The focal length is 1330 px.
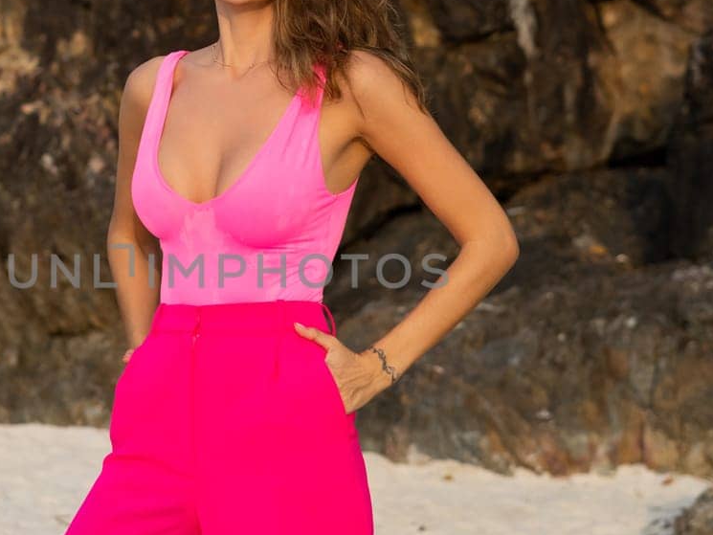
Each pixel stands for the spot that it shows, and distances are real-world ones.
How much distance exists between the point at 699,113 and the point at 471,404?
229 centimetres

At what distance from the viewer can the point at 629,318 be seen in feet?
23.0

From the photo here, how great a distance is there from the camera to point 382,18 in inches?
85.3

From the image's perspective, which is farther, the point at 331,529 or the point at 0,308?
the point at 0,308

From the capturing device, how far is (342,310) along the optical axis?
27.1 ft

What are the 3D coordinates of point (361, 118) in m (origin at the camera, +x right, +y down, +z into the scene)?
(0.01, -0.23, 2.05)

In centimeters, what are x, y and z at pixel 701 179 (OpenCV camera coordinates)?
(195, -50, 780)

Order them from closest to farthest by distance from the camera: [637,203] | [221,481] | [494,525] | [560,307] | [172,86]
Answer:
[221,481] < [172,86] < [494,525] < [560,307] < [637,203]

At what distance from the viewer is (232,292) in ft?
6.42

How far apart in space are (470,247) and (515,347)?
518 cm

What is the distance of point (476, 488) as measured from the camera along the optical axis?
676 cm

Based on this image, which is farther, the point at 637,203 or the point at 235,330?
the point at 637,203

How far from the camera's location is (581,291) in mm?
7354

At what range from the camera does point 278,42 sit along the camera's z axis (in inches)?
82.3

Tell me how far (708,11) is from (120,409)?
7.86 meters

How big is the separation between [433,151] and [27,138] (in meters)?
6.81

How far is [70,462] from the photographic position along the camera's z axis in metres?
7.10

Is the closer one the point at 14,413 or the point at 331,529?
the point at 331,529

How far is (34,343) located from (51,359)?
161mm

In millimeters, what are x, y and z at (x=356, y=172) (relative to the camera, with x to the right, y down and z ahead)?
(-1, -150, 2127)

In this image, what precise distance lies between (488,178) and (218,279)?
7.26 metres

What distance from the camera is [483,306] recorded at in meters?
7.54

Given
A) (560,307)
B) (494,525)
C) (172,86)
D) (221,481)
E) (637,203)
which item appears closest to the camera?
(221,481)
